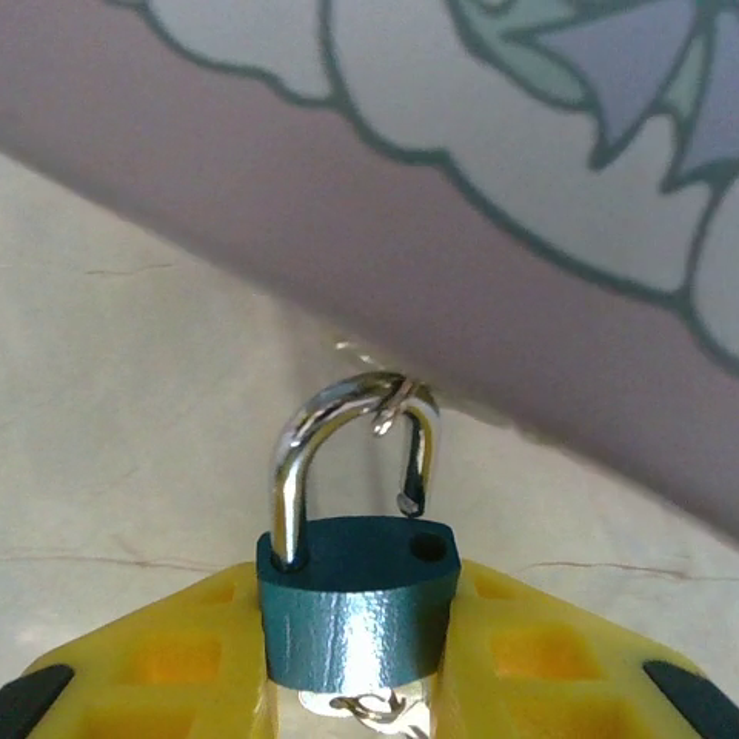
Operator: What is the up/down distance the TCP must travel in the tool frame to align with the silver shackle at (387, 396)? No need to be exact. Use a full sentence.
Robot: For the arm to point straight at the silver shackle at (387, 396), its up/down shift in the gripper's own frame is 31 millimeters up.
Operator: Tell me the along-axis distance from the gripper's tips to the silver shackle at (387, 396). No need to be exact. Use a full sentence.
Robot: Measured along the approach axis, the fingertips are short of the silver shackle at (387, 396) by 9 millimeters.
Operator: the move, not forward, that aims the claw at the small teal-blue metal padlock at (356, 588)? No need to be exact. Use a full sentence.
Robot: Aligning the claw with the small teal-blue metal padlock at (356, 588) in the gripper's frame takes 0 millimeters right and 17 millimeters up.
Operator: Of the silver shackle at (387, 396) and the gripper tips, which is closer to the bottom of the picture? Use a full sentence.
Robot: The gripper tips are closer to the bottom edge than the silver shackle at (387, 396).
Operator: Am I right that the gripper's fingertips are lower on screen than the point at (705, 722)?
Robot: No.
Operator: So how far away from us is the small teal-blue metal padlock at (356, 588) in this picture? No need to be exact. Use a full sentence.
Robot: From the viewpoint of this photo, the small teal-blue metal padlock at (356, 588) is 72 millimeters away.
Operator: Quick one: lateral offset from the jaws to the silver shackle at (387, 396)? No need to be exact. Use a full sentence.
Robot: In the left-right direction, the silver shackle at (387, 396) is displaced from the claw by 5 millimeters right.
